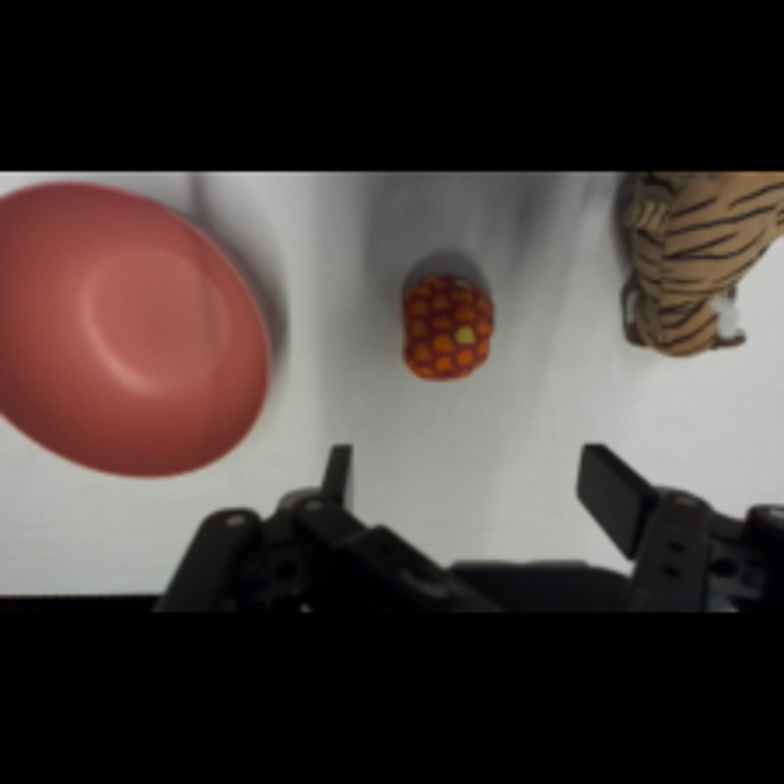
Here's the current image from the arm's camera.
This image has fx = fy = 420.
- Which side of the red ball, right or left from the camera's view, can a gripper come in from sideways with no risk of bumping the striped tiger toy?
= left
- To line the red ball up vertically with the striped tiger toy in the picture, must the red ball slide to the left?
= no
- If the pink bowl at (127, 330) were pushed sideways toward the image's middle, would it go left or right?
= right
